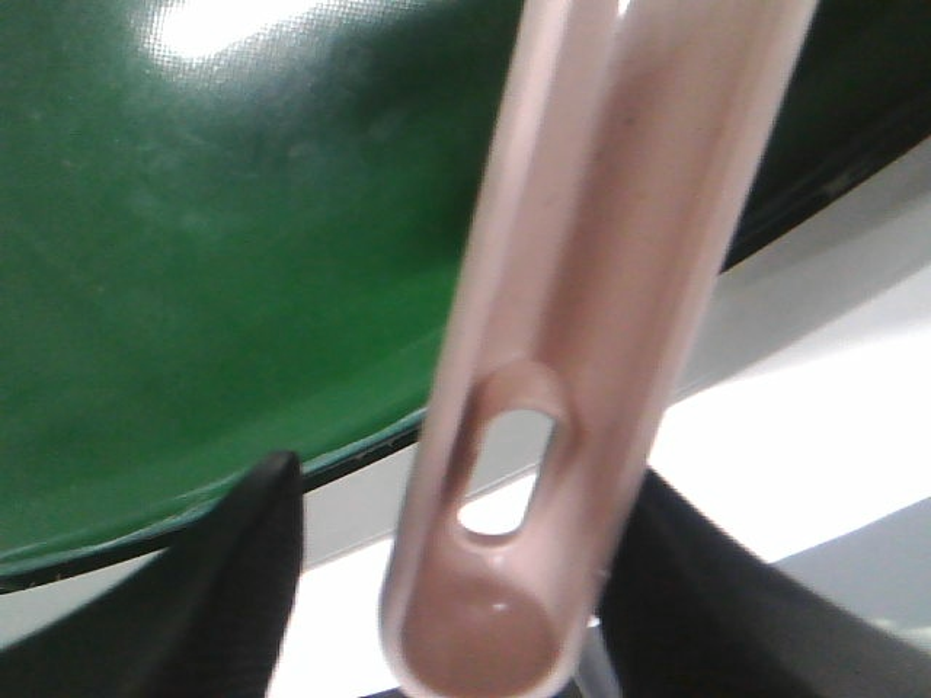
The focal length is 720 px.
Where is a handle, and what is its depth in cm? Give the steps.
Position in the image: (634, 119)
Edges: (457, 292), (676, 371)
Apparent span = √((676 - 457)² + (371 - 292)²) = 233 px
Real span ≈ 3.5 cm
Depth = focal length × real span / apparent span = 720 × 3.5 / 233 = 10.8 cm
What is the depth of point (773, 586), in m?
0.08
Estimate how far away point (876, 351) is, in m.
0.14
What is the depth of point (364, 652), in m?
0.21
